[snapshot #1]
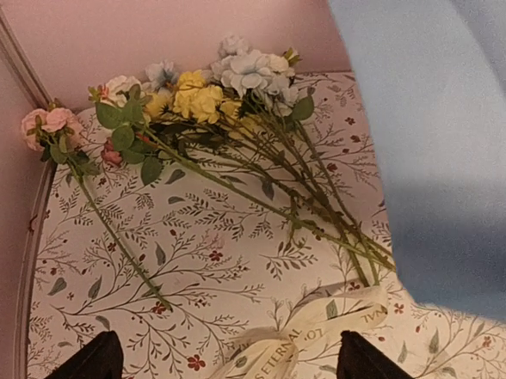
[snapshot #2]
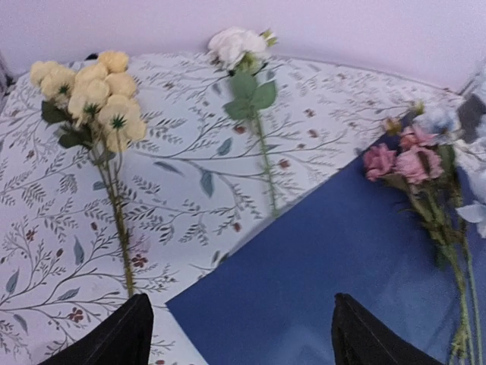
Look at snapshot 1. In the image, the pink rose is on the left.
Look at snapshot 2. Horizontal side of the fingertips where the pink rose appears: right
